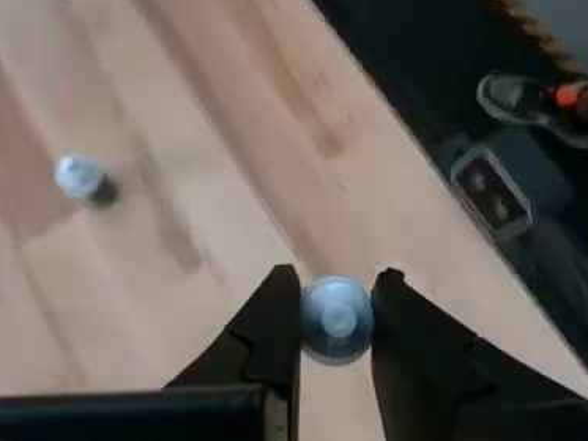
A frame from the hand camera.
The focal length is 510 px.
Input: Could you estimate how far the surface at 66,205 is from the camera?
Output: around 29.3 cm
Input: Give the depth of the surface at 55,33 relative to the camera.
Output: around 31.9 cm
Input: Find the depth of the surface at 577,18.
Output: around 117.8 cm
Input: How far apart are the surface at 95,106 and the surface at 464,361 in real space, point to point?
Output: around 29.2 cm
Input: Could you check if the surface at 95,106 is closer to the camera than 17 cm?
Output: no
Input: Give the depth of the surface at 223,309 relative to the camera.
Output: around 27.9 cm
